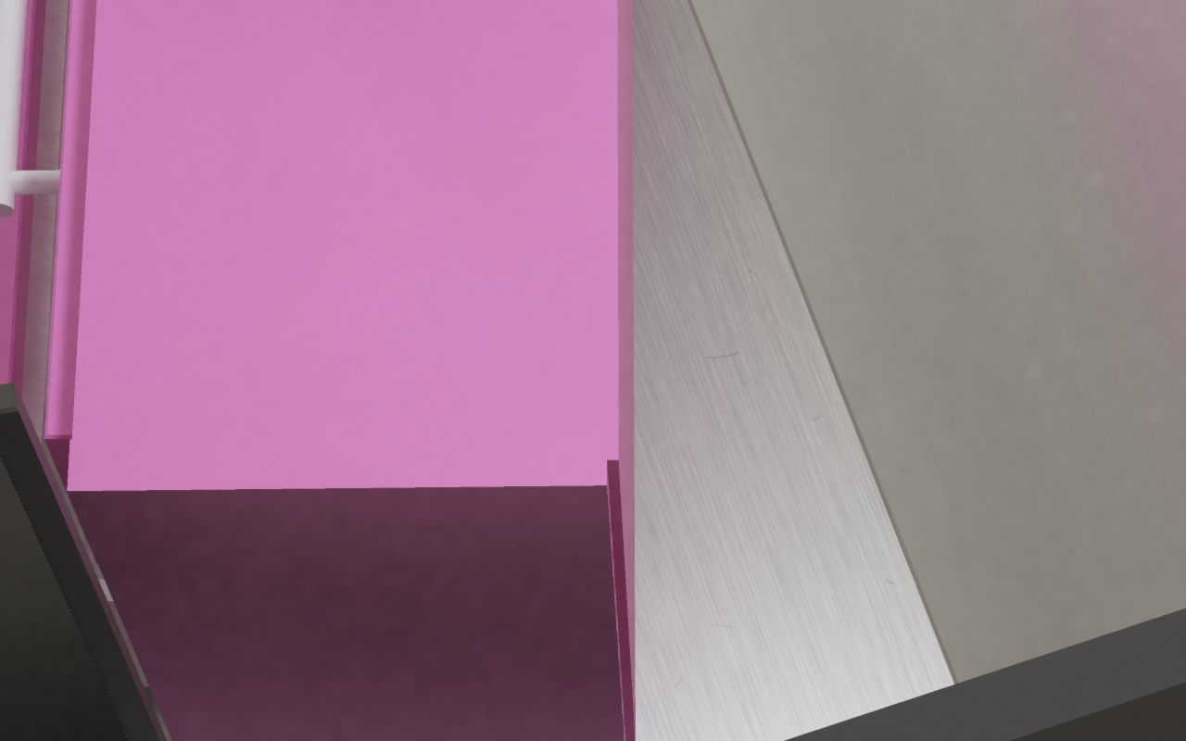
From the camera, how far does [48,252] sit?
1.383m

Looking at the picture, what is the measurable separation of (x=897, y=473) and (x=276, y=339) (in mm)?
1128

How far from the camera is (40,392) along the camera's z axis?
1361 mm

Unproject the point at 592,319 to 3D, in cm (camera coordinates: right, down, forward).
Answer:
(0.0, -1.6, 117.8)

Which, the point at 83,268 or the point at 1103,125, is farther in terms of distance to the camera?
the point at 1103,125

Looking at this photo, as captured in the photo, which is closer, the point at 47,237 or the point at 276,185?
the point at 276,185

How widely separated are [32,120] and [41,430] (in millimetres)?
116

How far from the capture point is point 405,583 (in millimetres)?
1234

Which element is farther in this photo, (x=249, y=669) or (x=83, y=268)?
(x=249, y=669)

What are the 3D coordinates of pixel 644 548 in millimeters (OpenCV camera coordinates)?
(19, 67, 1449)

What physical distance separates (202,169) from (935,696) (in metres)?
0.296

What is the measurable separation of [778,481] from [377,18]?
12.35 inches

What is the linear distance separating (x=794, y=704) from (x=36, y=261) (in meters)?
0.319

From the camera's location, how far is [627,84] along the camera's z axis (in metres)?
1.407

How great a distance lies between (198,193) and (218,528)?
0.104 m

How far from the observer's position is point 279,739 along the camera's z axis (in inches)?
54.52

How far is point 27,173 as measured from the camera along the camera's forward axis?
128.2cm

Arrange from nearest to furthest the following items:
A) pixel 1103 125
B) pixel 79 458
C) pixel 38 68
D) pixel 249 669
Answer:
1. pixel 79 458
2. pixel 249 669
3. pixel 38 68
4. pixel 1103 125

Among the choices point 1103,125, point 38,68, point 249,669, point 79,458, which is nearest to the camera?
point 79,458

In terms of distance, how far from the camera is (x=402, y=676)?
1.320 m

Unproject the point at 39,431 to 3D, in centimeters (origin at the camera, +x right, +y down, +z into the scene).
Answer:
(-19.3, 2.1, 135.6)

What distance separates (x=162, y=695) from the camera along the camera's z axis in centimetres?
133.8

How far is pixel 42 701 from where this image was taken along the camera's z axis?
45.67 inches
